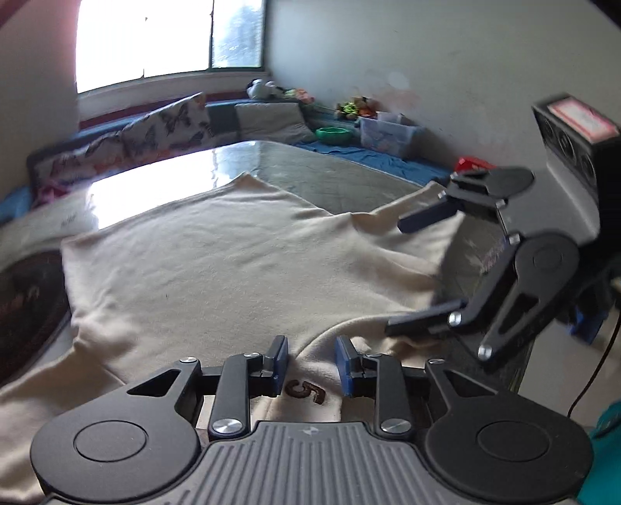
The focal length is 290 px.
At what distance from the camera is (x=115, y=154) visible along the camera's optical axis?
130.3 centimetres

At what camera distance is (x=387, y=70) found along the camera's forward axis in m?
1.748

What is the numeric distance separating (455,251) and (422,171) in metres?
1.536

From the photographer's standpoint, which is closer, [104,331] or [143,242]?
[104,331]

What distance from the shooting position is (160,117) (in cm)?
142.6

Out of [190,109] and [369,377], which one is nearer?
[369,377]

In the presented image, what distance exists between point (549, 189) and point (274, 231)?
0.245m

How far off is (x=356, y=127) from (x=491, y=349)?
2202 mm

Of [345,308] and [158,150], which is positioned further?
[158,150]

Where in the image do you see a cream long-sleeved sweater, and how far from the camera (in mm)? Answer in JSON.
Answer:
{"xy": [217, 253], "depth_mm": 250}

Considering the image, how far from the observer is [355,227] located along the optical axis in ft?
0.918

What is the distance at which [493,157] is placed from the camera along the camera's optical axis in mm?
1524

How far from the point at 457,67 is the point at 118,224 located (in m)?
2.109

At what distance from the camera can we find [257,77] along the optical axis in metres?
2.496

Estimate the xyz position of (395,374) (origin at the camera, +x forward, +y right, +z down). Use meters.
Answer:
(0.088, 0.028, 0.033)

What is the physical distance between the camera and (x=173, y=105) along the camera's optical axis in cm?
145.7

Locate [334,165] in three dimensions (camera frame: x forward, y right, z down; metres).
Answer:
(0.510, 0.044, -0.201)

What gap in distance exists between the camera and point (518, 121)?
127.7 centimetres
